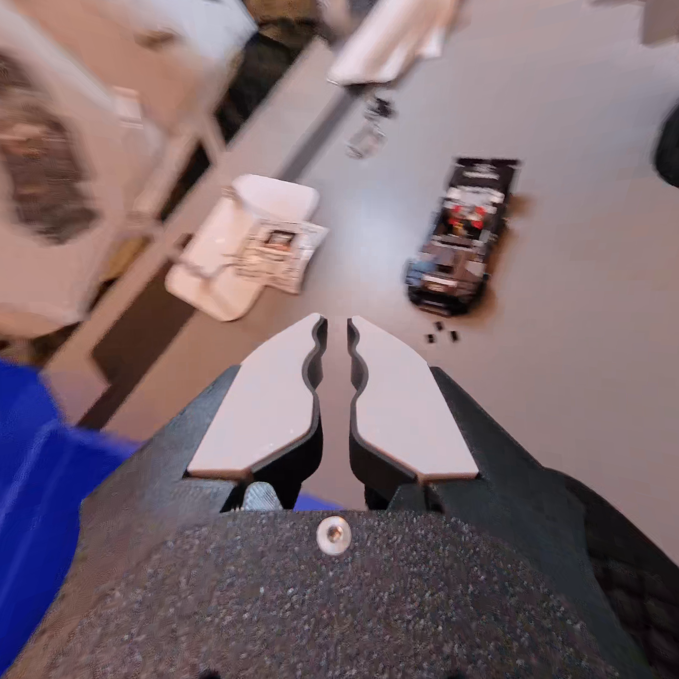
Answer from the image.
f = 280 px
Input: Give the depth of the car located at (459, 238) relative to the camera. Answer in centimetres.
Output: approximately 28.0 centimeters
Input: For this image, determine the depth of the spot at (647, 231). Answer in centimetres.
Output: approximately 25.3 centimeters
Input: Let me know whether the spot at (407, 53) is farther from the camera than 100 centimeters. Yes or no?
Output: no
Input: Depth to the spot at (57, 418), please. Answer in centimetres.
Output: approximately 40.4 centimeters
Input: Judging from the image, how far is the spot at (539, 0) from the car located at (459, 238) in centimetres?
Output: approximately 40.7 centimeters
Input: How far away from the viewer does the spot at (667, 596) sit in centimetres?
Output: approximately 16.8 centimeters
